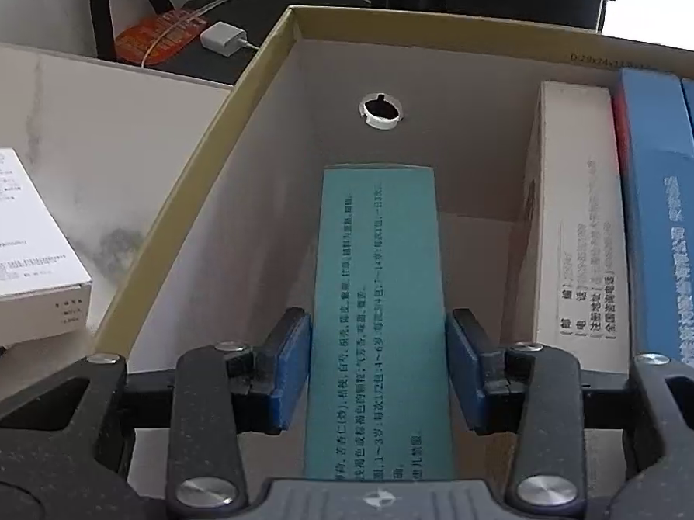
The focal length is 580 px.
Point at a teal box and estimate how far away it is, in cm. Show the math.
Location: (379, 279)
Endpoints: (313, 323), (444, 323)
Apparent size = 444 - 313 = 131 px
Real size ≈ 2.9 cm
Depth = focal length · real size / apparent size = 580 · 2.9 / 131 = 12.8 cm
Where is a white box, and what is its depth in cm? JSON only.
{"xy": [579, 224], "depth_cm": 16.0}
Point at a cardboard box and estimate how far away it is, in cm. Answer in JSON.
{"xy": [210, 185], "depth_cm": 16.9}
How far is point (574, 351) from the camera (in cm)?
13.6
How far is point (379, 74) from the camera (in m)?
0.225
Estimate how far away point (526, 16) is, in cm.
90.4
